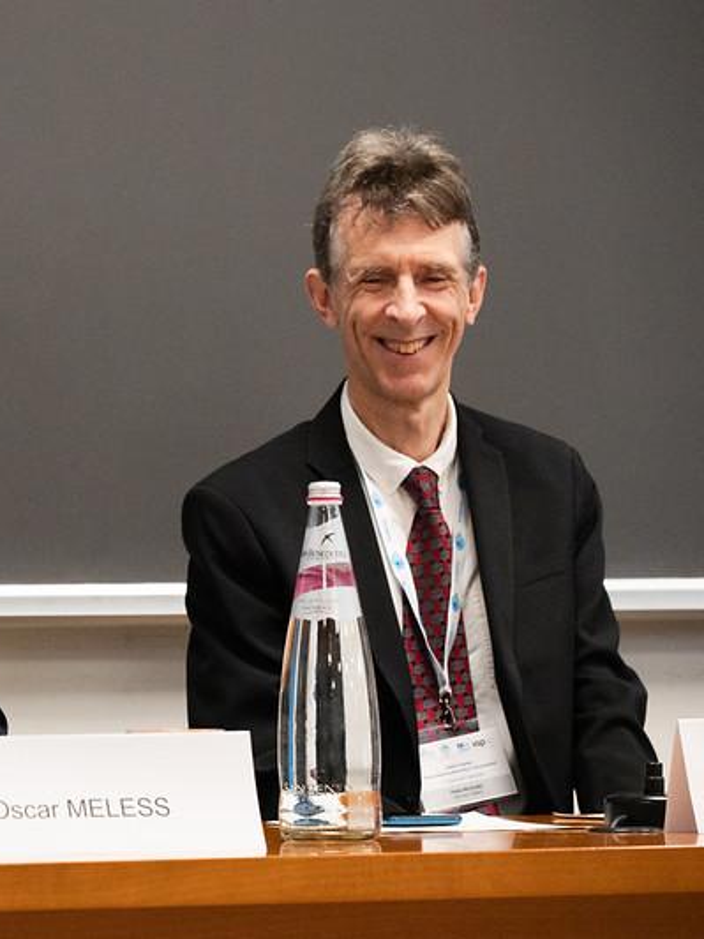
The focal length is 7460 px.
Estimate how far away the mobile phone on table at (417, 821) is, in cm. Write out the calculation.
Opposite edges: (382, 823), (461, 820)
Real size ≈ 7.0 cm
Size in pixels = √((461 - 382)² + (823 - 820)²) = 79 px
Depth = focal length × real size / size in pixels = 7460 × 7.0 / 79 = 661.0 cm
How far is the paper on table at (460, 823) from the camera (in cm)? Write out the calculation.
Opposite edges: (383, 826), (561, 826)
Real size ≈ 15.9 cm
Size in pixels = 561 - 383 = 178 px
Depth = focal length × real size / size in pixels = 7460 × 15.9 / 178 = 666.4 cm
